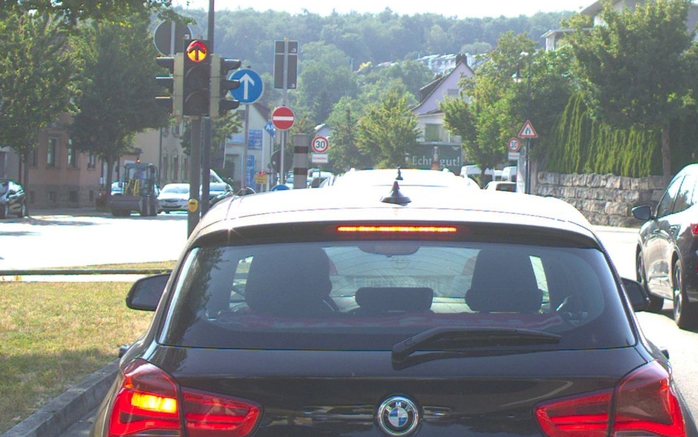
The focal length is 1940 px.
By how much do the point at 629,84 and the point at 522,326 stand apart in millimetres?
56730

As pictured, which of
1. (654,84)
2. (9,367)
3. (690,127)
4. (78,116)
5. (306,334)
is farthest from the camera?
(78,116)

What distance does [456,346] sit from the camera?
4991 mm

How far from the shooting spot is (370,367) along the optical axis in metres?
4.94

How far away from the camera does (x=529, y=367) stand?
495 cm

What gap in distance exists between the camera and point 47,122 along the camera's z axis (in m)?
77.2

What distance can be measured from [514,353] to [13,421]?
620 cm

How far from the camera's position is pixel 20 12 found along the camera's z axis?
16164mm

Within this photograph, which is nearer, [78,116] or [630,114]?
[630,114]

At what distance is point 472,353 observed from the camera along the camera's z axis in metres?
4.95

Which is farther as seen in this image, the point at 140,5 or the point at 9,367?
the point at 140,5

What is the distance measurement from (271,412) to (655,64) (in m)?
57.0

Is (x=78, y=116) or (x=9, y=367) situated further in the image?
(x=78, y=116)

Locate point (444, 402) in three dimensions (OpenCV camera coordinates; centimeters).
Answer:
(24, 46, 486)

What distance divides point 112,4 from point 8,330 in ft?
9.74

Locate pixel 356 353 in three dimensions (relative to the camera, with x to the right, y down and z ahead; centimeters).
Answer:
(2, 34, 498)

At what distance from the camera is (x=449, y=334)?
536 cm

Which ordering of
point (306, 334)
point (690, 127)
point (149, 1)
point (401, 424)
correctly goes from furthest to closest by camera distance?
point (690, 127) > point (149, 1) > point (306, 334) > point (401, 424)

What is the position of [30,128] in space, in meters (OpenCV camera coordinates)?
(-12.56, -3.53, 76.75)

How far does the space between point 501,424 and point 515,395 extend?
0.08 m

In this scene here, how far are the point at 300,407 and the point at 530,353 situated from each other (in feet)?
1.98

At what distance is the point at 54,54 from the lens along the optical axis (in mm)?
76651

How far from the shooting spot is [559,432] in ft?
16.1
